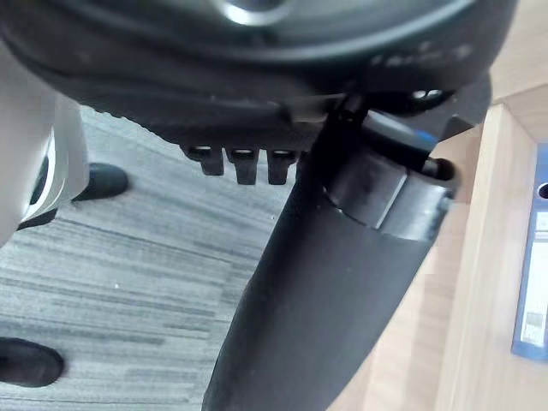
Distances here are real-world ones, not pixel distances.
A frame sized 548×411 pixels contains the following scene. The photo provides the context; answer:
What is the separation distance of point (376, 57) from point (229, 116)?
0.03m

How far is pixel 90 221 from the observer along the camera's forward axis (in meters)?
0.50

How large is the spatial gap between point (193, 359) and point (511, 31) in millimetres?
756

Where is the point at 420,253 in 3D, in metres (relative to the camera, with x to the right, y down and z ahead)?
(0.028, 0.007, 0.053)

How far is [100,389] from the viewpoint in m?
0.51

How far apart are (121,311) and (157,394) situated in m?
0.20

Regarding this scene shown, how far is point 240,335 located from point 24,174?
0.513 feet

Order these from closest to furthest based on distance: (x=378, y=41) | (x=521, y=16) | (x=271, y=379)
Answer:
(x=378, y=41), (x=271, y=379), (x=521, y=16)

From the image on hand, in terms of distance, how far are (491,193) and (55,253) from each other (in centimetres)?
70.4

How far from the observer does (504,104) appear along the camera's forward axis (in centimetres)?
32.6

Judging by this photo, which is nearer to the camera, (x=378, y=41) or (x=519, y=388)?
(x=378, y=41)

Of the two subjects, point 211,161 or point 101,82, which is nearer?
point 101,82

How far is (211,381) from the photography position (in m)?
0.08

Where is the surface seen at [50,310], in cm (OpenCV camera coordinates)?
(-43.6, 16.7, 47.5)

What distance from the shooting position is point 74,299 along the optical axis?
1.614 feet

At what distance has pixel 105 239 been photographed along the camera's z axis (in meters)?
0.52

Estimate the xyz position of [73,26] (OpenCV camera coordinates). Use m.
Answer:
(-0.031, -0.028, 0.037)

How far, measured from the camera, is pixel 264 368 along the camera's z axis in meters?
0.06

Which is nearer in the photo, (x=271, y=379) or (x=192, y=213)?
(x=271, y=379)

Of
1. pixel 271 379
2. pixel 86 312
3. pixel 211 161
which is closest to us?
pixel 271 379

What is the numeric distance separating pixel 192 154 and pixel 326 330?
82mm

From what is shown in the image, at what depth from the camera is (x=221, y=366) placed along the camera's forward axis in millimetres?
72

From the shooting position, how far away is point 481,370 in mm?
306
